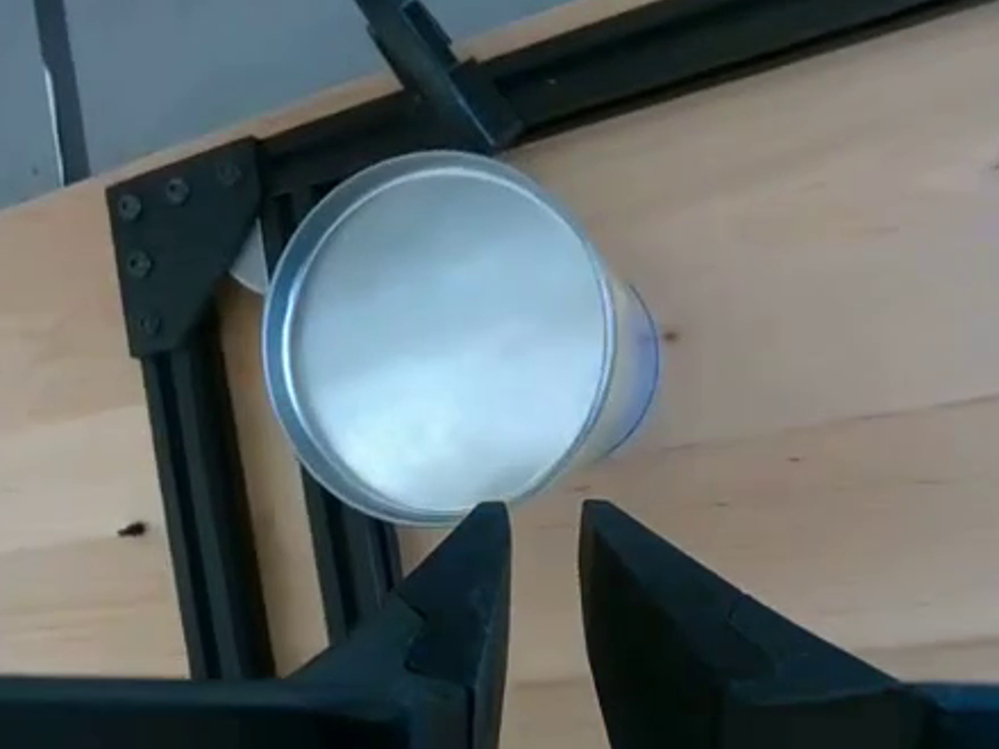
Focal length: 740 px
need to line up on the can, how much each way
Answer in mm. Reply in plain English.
Approximately 12mm left and 20mm up.

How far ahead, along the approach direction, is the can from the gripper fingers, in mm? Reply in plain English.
Around 32mm forward.

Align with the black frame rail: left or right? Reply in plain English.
I'm going with right.

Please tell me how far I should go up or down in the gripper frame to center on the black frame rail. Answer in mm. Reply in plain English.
I'd say 82mm up.

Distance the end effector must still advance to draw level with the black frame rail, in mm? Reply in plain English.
Estimated 124mm.

